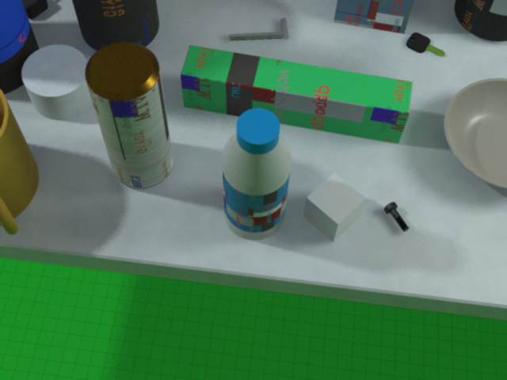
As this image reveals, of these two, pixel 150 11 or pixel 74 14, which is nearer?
pixel 150 11

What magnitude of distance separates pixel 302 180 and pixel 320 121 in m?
0.057

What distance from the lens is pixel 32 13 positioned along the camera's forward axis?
27.41 inches

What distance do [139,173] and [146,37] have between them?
0.156 meters

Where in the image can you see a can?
(131,112)

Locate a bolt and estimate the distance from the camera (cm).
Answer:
(396, 215), 59.8 cm

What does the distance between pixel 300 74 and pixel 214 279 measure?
0.623 ft

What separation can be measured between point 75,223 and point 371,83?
277 millimetres

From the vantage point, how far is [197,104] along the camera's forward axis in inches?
25.53

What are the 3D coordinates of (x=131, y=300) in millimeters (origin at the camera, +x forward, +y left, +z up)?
(1392, 236, -214)

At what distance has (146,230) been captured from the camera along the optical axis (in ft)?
1.957

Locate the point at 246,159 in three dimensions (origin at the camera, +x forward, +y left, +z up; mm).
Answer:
(503, 5, 21)

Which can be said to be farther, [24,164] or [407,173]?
[407,173]

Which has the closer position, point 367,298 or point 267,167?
point 267,167

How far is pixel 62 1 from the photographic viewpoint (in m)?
0.718

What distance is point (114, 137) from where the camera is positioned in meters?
0.546

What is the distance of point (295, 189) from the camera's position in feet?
2.028

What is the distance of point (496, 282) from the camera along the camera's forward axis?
58.0 cm

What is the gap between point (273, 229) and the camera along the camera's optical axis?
1.927ft
